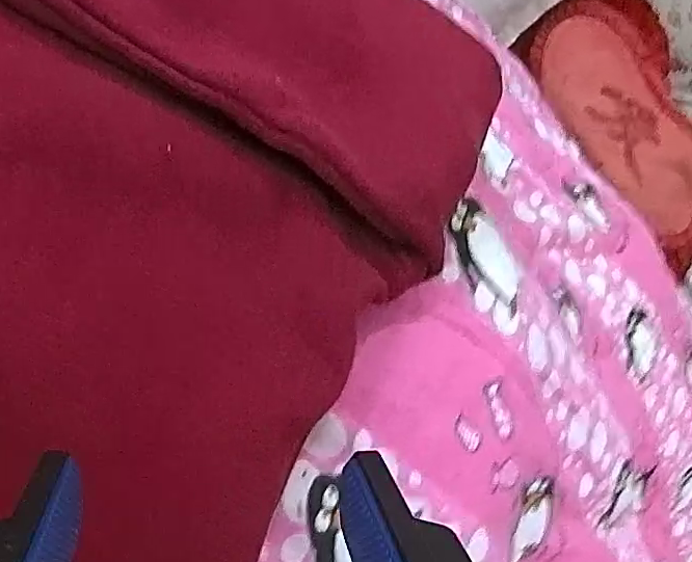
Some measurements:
How far into the scene is the point at (97, 265), counting from the camera?
a. 0.107 meters
b. 0.176 meters
Answer: b.
distance from camera to the point at (396, 122)?
a. 0.151 meters
b. 0.247 meters
Answer: b.
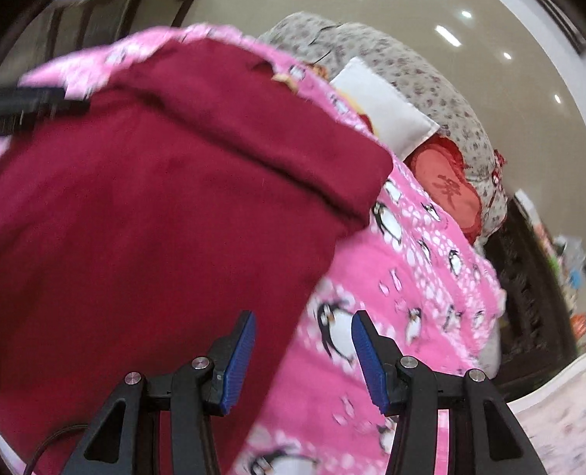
How far into the scene is the point at (460, 240), counting from the camera?
a. 0.190 meters
b. 0.405 meters
Answer: b.
distance from camera to the point at (173, 159)?
a. 1.482 meters
b. 0.751 meters
c. 0.381 meters
d. 0.193 meters
Answer: d.
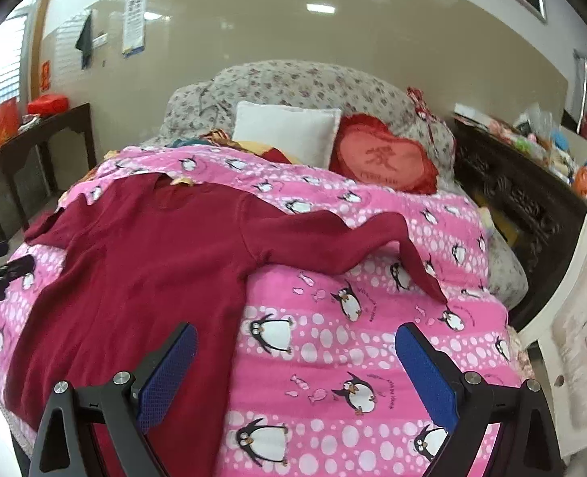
How far into the scene is the point at (401, 63), counting from the camera?
a. 0.971 meters
b. 4.580 meters
c. 2.109 meters
d. 9.946 meters
Answer: a.
distance from camera to the point at (360, 211)?
a. 0.483 meters
b. 0.227 meters
c. 2.193 meters
d. 1.029 meters
Answer: a.
